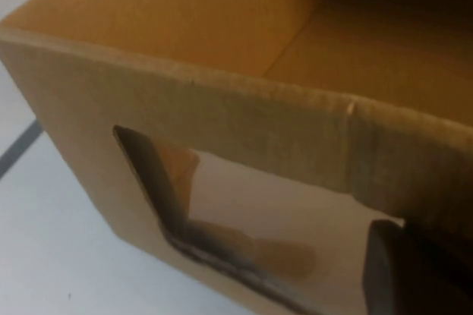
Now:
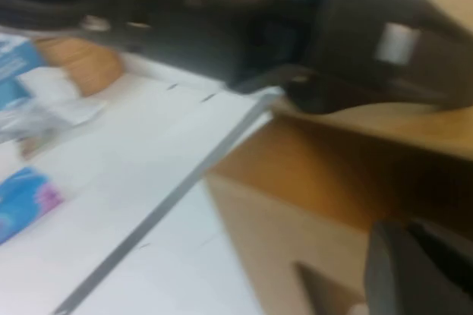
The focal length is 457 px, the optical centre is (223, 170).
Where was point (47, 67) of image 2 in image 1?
out of view
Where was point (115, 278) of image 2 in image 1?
[46, 144]
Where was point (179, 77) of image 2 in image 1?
out of view
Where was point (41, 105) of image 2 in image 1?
out of view
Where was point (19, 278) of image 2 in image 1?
out of view
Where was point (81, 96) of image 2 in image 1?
out of view
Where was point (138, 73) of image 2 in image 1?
out of view
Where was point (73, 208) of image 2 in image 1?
out of view
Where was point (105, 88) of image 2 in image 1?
out of view
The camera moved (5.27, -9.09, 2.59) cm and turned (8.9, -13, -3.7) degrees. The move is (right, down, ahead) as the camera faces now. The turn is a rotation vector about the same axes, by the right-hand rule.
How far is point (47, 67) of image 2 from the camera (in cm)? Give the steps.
Same point in image 1: out of view, so can't triangulate
Depth ≈ 119.7 cm
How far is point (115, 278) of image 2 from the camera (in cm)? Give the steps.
Same point in image 1: (46, 144)
Lens distortion: small
Without the rotation = (46, 144) rotated by (-8.9, 13, 3.7) degrees = (157, 207)
Parallax in y = 207 − 278 = -71 px
Pixels from centre = 207 − 170 = 37 px
Depth = (focal length × move down − pixels from centre × move ahead) / parallax = (457 × (-9.09) − 37 × 2.59) / (-71) = (-4154.13 − 95.83) / (-71) = -4249.96 / (-71) = 59.9 cm
